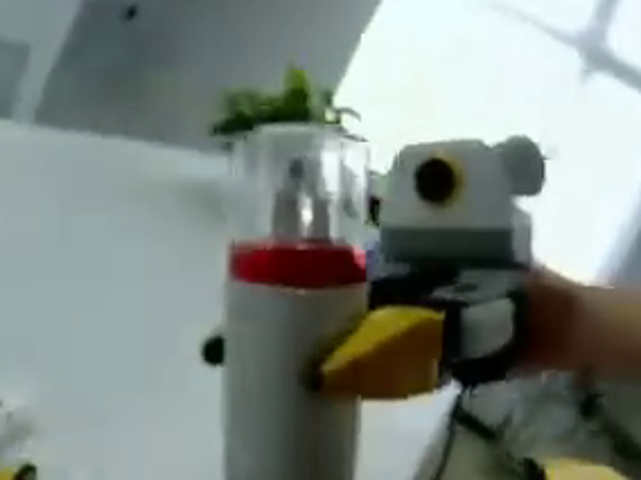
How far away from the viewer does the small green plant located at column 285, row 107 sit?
1.08 m

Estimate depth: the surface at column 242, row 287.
0.14 m

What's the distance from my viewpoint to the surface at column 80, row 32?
2.95 m

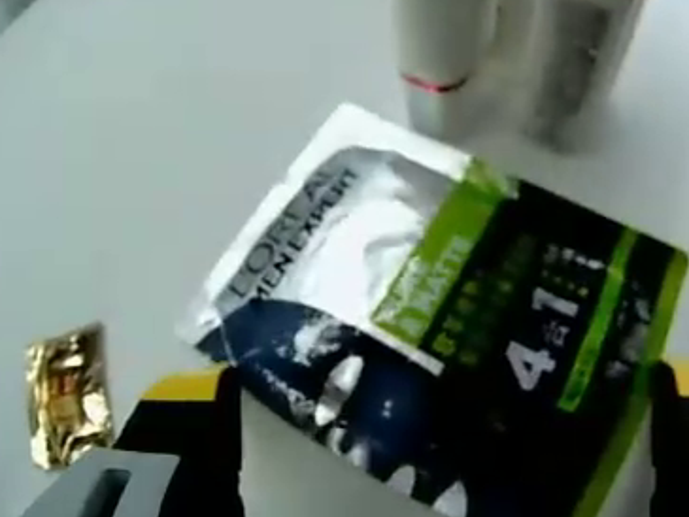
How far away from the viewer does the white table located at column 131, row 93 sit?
0.22 m

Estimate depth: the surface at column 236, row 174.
0.17 m

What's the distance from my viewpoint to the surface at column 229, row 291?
0.15 m

